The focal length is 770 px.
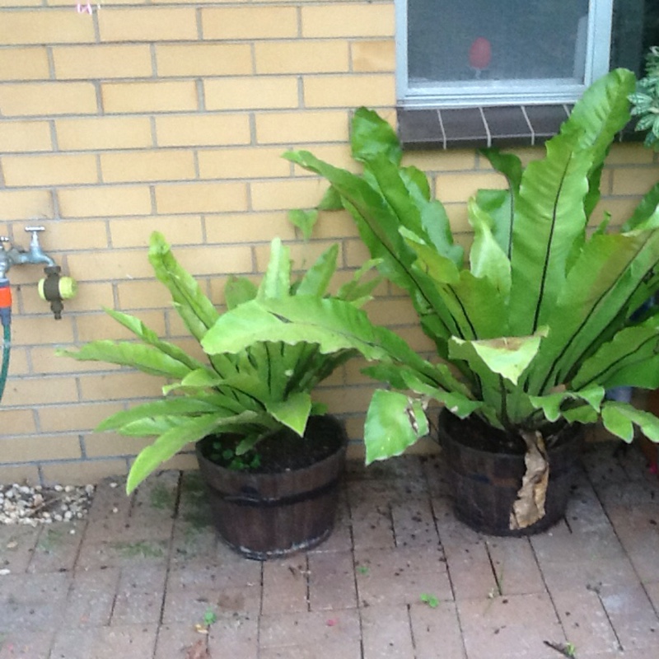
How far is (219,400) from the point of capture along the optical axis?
2.07 metres

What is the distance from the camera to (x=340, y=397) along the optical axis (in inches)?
103

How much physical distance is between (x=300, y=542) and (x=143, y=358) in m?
0.70

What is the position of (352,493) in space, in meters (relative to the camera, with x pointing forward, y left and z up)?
(2.51, -0.08, -0.53)

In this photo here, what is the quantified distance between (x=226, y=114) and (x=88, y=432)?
1133mm

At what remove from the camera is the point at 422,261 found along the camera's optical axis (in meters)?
1.78

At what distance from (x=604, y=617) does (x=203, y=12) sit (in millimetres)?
1944

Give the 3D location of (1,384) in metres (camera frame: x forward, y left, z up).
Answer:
(2.32, 0.98, -0.16)

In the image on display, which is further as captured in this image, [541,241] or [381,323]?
[381,323]

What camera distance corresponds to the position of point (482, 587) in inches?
81.9

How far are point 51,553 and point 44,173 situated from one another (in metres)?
1.12

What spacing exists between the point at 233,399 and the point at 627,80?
140cm

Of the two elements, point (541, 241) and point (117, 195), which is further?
point (117, 195)

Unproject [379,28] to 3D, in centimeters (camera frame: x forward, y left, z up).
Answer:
(223, -14, 87)

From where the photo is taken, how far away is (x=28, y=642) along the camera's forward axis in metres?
1.95

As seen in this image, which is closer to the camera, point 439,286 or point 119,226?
point 439,286

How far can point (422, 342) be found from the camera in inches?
101

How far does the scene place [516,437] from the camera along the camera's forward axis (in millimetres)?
2236

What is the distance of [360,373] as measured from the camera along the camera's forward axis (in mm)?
2578

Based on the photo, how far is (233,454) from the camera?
2.22 m

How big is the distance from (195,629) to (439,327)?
103cm
